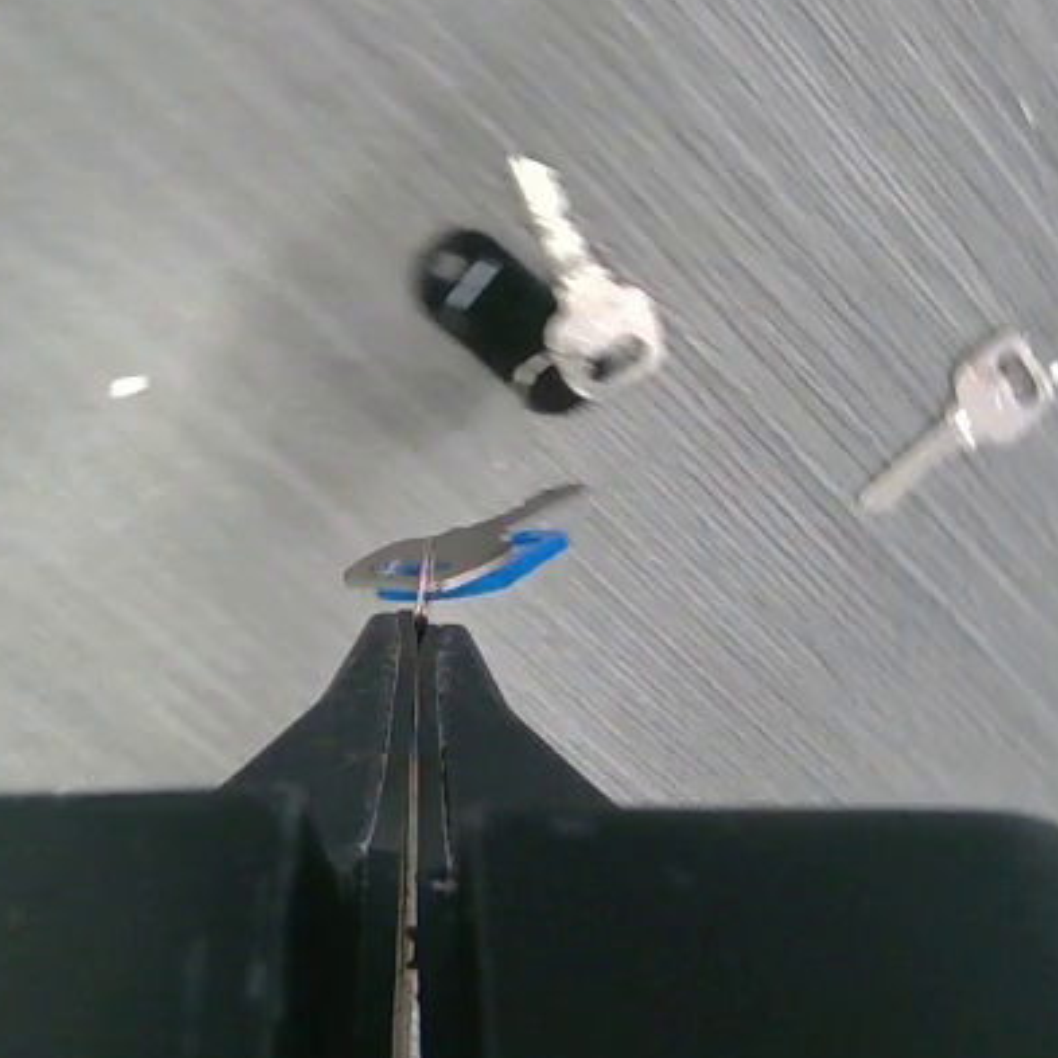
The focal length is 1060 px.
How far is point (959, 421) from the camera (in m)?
0.248
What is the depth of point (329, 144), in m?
0.214
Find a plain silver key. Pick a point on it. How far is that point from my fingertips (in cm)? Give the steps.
Where the fingertips would meet: pixel (423, 643), depth ≈ 14.9 cm
Plain silver key: pixel (1005, 389), depth ≈ 24.6 cm
Forward = object depth − fingertip depth = 24.6 − 14.9 = 9.7 cm
Right of the fingertips ≈ 13.5 cm
Down from the fingertips ≈ -4.8 cm
Straight-line distance = √(forward² + right² + down²) = √(9.7² + 13.5² + (-4.8)²) = 17.3 cm
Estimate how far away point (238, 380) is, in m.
0.224
